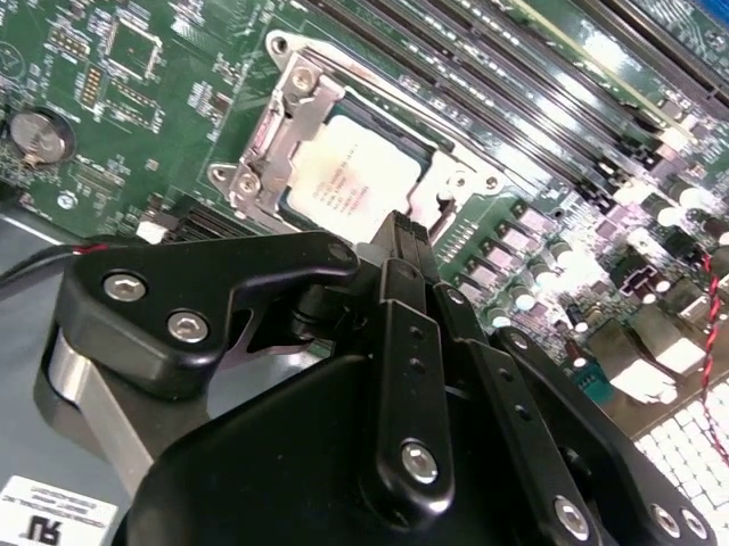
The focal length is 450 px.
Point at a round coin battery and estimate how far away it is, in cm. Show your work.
Position in the image: (35, 134)
Edge pixels: (33, 107), (50, 165)
Size in the image = sqrt((50 - 33)^2 + (165 - 107)^2) = 60 px
Actual size ≈ 2.2 cm
Distance = focal length * actual size / size in the image = 450 * 2.2 / 60 = 16.5 cm
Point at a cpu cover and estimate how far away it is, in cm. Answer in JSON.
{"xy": [285, 124], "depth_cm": 16.5}
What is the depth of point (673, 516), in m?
0.081
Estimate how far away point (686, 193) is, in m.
0.169
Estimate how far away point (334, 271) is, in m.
0.108
